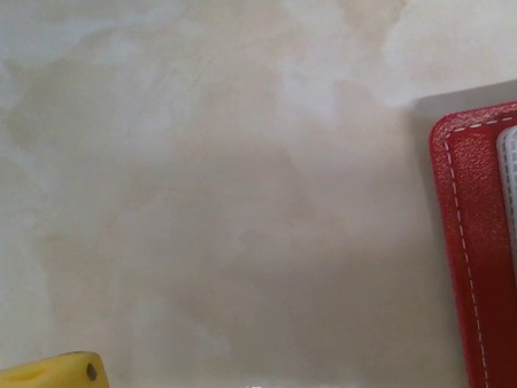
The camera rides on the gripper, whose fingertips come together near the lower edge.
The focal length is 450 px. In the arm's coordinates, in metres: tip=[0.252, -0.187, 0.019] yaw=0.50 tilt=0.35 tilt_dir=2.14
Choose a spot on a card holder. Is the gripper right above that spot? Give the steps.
Card holder: at (473, 279)
Where the gripper would land: (332, 360)
Offset right in the picture ≈ 0.029 m
Offset up in the picture ≈ 0.020 m
Picture right, in the arm's axes = (cos(yaw), sin(yaw)) = (cos(0.50), sin(0.50)) = (0.878, 0.479)
Picture up, in the arm's axes = (-sin(yaw), cos(yaw)) = (-0.479, 0.878)
Move = offset right * picture right + offset up * picture up = 0.029 * (0.878, 0.479) + 0.020 * (-0.479, 0.878) = (0.016, 0.031) m
Target = tip + move = (0.252, -0.187) + (0.016, 0.031) = (0.268, -0.156) m
Length of the move = sqrt(0.016^2 + 0.031^2) = 0.035 m
Lined up (within 0.02 m)? 0.035 >= 0.02, so no
